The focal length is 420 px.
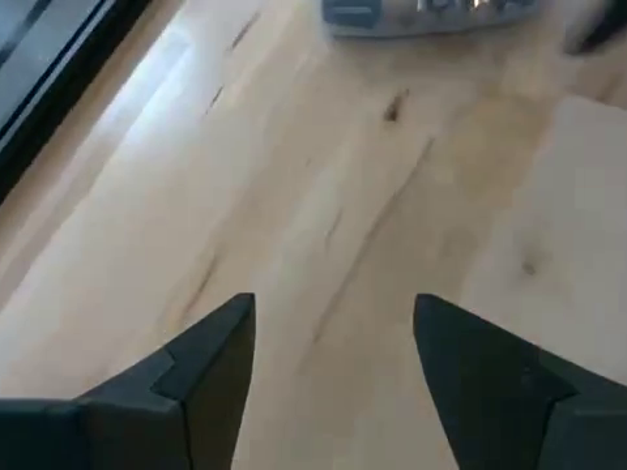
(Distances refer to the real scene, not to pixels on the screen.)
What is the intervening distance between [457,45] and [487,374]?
22.8cm

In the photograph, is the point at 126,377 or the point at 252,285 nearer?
the point at 126,377

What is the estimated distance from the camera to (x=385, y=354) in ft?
0.636

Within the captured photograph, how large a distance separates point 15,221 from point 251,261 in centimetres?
16.8

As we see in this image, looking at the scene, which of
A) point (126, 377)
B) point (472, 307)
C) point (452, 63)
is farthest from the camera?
point (452, 63)

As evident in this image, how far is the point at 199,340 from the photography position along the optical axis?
7.6 centimetres

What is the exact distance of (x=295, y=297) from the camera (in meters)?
0.212

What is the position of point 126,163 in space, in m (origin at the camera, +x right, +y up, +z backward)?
(-0.120, 0.046, -0.265)

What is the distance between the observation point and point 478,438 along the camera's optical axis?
77 millimetres

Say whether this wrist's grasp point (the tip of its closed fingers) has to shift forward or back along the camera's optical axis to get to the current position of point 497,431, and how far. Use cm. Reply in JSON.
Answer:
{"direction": "back", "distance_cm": 3.8}

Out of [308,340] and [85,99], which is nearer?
[308,340]

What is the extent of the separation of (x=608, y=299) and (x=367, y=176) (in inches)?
4.81

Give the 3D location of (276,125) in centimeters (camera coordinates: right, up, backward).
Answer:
(-2.3, 6.6, -25.5)

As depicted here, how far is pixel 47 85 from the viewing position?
0.292m

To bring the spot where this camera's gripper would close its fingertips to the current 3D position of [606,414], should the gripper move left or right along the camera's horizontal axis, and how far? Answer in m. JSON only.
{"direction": "right", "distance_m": 0.029}

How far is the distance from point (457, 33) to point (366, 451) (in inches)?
9.14

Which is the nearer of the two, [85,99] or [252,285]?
[252,285]

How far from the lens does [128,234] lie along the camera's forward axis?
0.802 ft

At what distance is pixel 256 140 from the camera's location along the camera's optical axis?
25.3 cm

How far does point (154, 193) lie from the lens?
25.2 centimetres

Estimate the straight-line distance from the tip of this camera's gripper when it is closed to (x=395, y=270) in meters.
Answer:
0.104

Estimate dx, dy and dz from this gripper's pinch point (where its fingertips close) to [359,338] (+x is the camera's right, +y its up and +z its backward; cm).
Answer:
(1.6, -2.9, -8.9)

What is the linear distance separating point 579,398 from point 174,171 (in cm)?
24.0

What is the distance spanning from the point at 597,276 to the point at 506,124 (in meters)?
0.087

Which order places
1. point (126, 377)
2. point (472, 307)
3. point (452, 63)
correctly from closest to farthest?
point (126, 377), point (472, 307), point (452, 63)

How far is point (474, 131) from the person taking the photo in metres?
0.227

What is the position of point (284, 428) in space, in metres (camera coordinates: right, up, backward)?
(-0.013, -0.088, -0.190)
